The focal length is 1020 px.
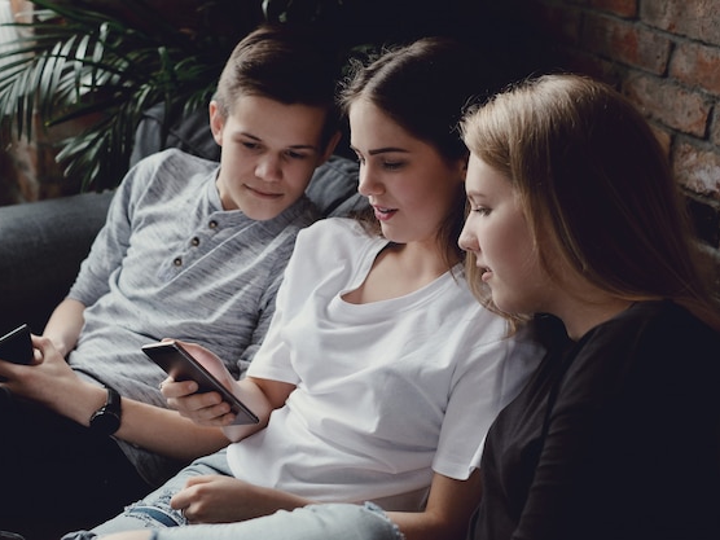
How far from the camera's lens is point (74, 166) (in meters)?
2.18

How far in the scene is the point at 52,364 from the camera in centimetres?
166

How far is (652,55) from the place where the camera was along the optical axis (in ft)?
5.65

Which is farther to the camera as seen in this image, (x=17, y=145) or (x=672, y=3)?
(x=17, y=145)

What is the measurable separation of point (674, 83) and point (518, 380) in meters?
0.66

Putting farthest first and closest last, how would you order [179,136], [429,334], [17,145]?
[17,145], [179,136], [429,334]

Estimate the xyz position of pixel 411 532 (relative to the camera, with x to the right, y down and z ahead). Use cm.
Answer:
(6, 33, 128)

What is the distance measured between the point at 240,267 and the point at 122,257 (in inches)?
11.4

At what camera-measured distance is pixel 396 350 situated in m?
1.38

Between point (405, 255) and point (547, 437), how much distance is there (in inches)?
18.6

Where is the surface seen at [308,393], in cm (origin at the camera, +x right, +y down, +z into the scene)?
(-7, 18, 148)

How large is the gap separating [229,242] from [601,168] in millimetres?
818

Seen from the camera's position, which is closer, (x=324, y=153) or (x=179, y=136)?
(x=324, y=153)

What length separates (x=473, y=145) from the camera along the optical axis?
4.10ft

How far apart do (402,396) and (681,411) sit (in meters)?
0.40

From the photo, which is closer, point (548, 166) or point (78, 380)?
point (548, 166)

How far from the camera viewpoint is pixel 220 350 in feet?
5.65

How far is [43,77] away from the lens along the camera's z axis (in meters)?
2.13

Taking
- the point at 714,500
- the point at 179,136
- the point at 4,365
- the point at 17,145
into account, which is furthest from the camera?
the point at 17,145

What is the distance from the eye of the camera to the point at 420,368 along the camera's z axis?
1.34m

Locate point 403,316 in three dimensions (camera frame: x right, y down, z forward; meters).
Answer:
(0.06, 0.07, 1.42)

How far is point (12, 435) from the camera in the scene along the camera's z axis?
158 centimetres

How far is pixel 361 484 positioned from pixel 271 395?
25cm
